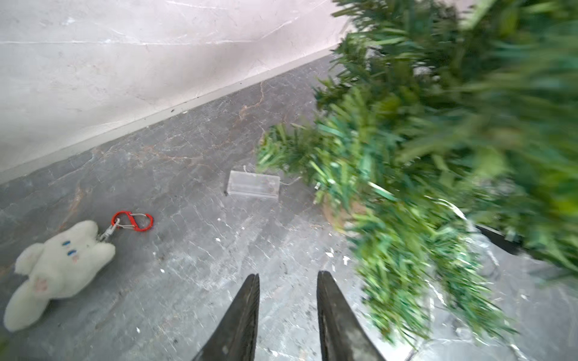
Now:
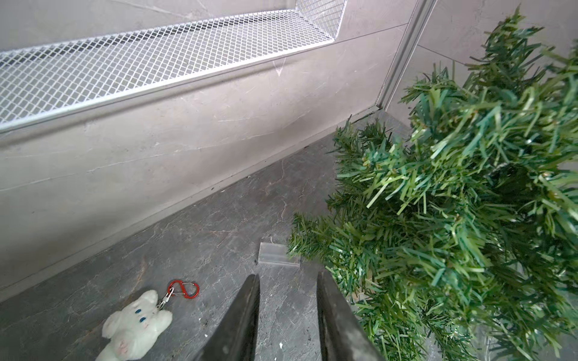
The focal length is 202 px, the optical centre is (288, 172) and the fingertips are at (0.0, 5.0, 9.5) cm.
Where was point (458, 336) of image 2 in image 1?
[461, 263]
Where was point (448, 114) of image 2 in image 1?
out of view
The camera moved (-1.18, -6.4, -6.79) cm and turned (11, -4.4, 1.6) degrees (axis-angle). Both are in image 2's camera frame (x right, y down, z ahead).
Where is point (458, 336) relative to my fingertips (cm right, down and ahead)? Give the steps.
Match in image 1: (461, 263)
Lens distortion: small
With the camera's turn undone = (461, 263) rotated by (-11, 4.4, -1.6) degrees = (517, 319)
Disparity in x = 517 - 458 = 59 px
Pixels from centre = 517 - 288 = 229 px
Depth = (focal length × move right - pixels from centre × move ahead) / disparity = (202 × (-1.18) - 229 × (-6.79)) / 59 = (-238.36 - (-1554.91)) / 59 = 1316.55 / 59 = 22.3 cm
Right of the camera ≈ 18.8 cm
Down from the camera ≈ 17.1 cm
From the fingertips = (right, down, depth) - fingertips = (18.8, 17.1, 22.3) - (0.0, 5.0, 9.5) = (18.8, 12.1, 12.8) cm
Is that point where the fingertips would close? no
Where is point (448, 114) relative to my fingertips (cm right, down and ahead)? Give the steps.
Match in image 1: out of view, so can't triangulate
Estimated depth ≈ 11.8 cm
Right of the camera ≈ 9.4 cm
Down from the camera ≈ -3.2 cm
From the fingertips = (right, down, depth) - fingertips = (9.4, -3.2, 11.8) - (0.0, 5.0, 9.5) = (9.4, -8.2, 2.3) cm
Is that point where the fingertips would close? no
